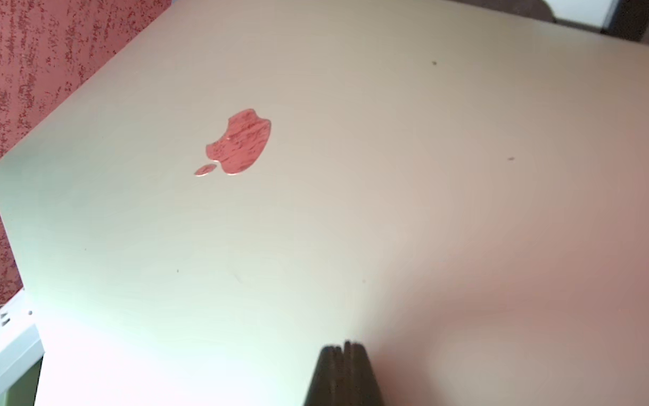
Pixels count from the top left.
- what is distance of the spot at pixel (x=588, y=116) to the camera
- It's 10.9 centimetres away.
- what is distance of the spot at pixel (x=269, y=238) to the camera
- It's 13.5 centimetres away.
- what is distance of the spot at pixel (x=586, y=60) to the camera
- It's 12.1 centimetres away.
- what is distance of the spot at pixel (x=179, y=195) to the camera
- It's 16.3 centimetres away.
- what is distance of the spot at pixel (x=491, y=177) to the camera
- It's 11.1 centimetres away.
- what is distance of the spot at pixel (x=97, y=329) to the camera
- It's 14.6 centimetres away.
